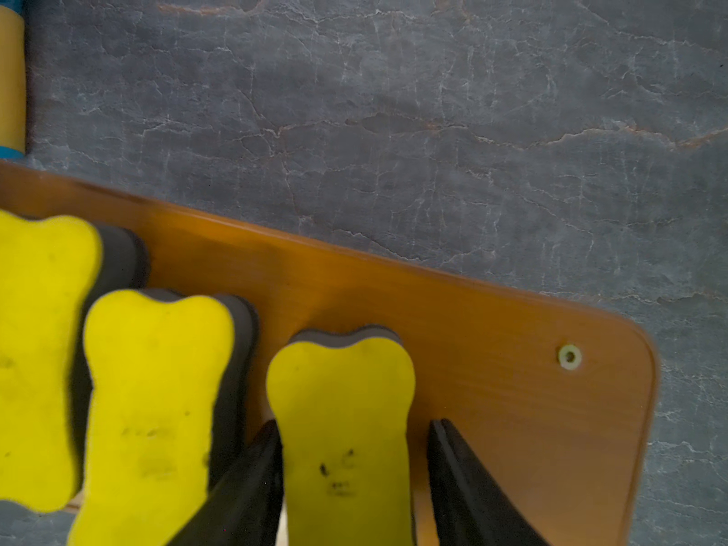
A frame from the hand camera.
how far left right up down to get on the end eraser
Left 0.3 cm, up 2.0 cm
